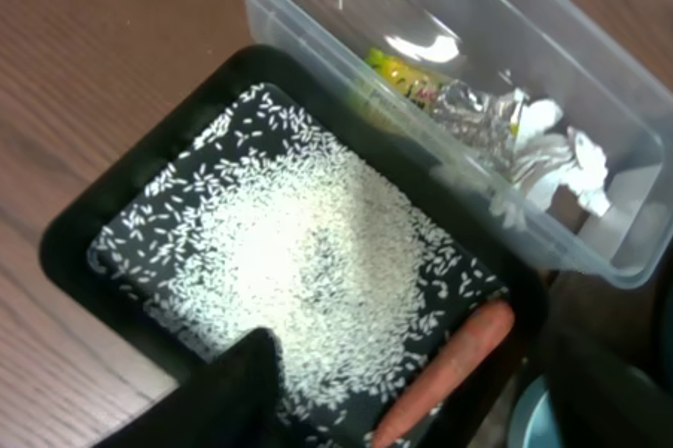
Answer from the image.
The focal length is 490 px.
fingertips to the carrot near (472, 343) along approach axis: 7 in.
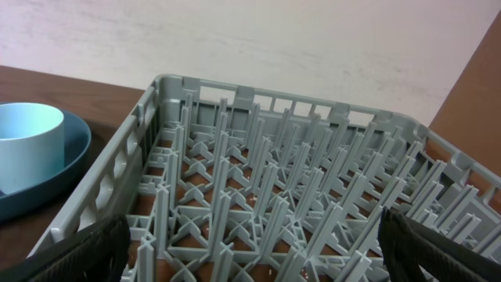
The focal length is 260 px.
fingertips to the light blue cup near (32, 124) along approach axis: 8 in.
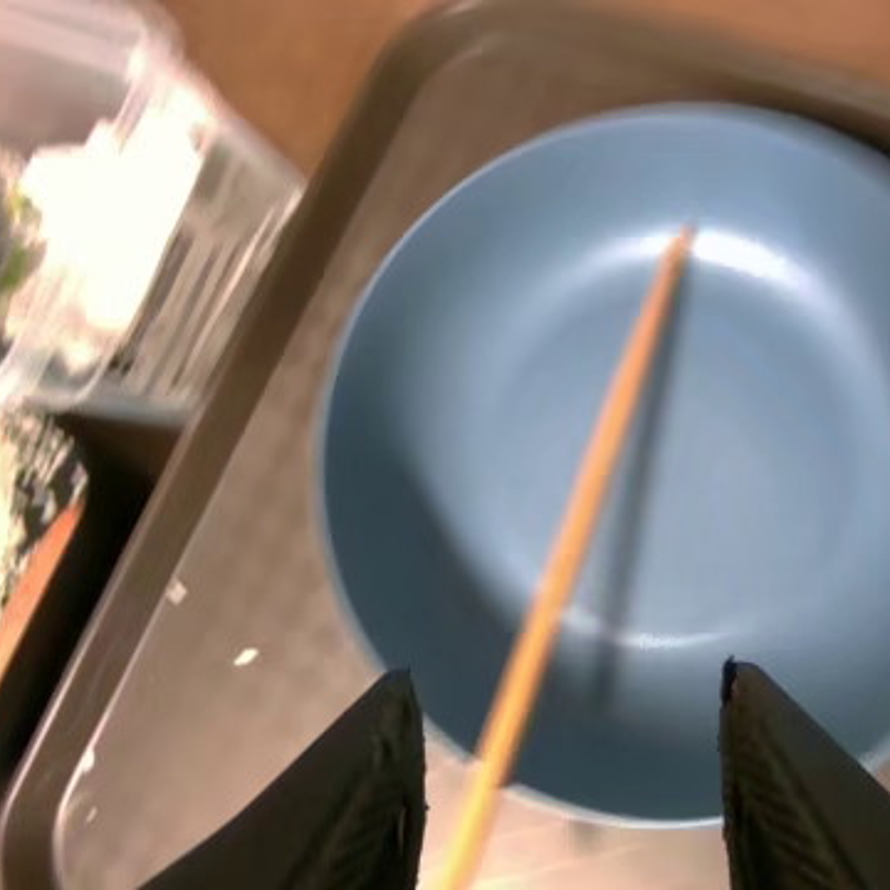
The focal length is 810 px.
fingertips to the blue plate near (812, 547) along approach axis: 6 in.
